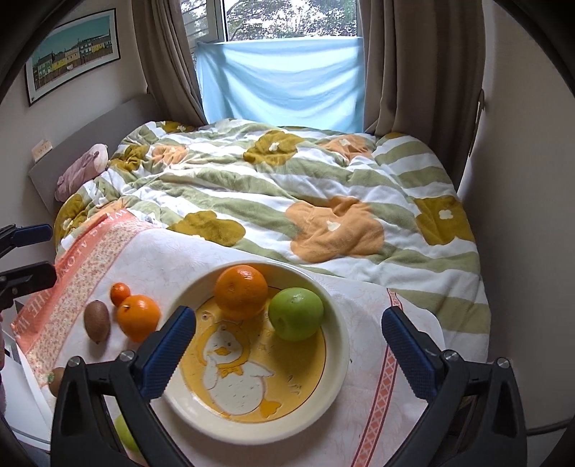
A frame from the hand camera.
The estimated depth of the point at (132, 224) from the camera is 39.3 cm.
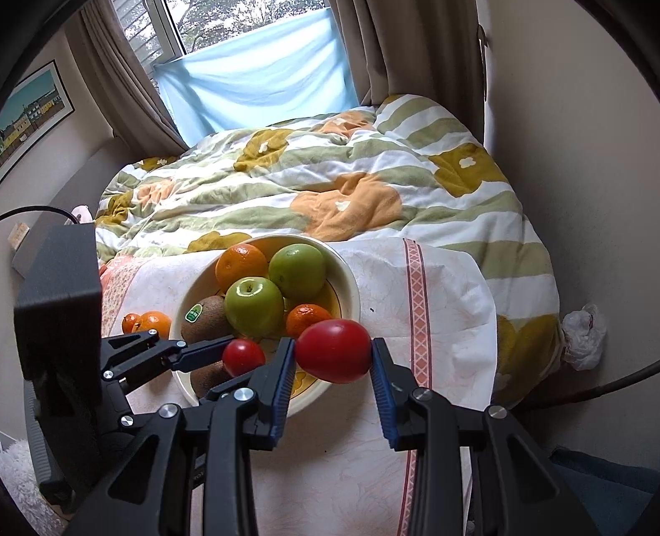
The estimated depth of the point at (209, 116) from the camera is 124.7 cm.
